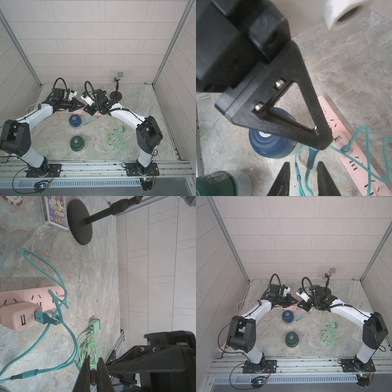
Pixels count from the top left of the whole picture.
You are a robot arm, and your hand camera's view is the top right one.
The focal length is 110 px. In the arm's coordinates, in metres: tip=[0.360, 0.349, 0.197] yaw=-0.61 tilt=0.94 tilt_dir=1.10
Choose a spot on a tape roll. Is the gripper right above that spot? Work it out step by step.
Tape roll: pixel (342, 10)
Going straight down, the gripper lands at: (317, 164)
Offset right in the image ≈ 0.040 m
Offset up in the image ≈ 0.106 m
Image right, in the arm's axes = (cos(yaw), sin(yaw)) = (cos(-0.61), sin(-0.61)) = (0.820, -0.573)
Image up, in the arm's axes = (-sin(yaw), cos(yaw)) = (0.573, 0.820)
Move = offset right × image right + offset up × image up = 0.040 × (0.820, -0.573) + 0.106 × (0.573, 0.820) = (0.094, 0.064) m
Target = tip + move = (0.360, 0.349) + (0.094, 0.064) = (0.454, 0.413) m
Distance to move = √(0.094² + 0.064²) = 0.114 m
Lined up (within 0.02 m)? 0.114 ≥ 0.02, so no
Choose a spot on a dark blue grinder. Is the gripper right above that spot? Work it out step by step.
Dark blue grinder: pixel (272, 144)
Going straight down, the gripper lands at: (317, 164)
Offset right in the image ≈ -0.063 m
Offset up in the image ≈ 0.028 m
Image right, in the arm's axes = (cos(yaw), sin(yaw)) = (cos(-0.61), sin(-0.61)) = (0.820, -0.573)
Image up, in the arm's axes = (-sin(yaw), cos(yaw)) = (0.573, 0.820)
Move = offset right × image right + offset up × image up = -0.063 × (0.820, -0.573) + 0.028 × (0.573, 0.820) = (-0.036, 0.059) m
Target = tip + move = (0.360, 0.349) + (-0.036, 0.059) = (0.324, 0.408) m
Distance to move = √((-0.036)² + 0.059²) = 0.069 m
Lined up (within 0.02 m)? 0.069 ≥ 0.02, so no
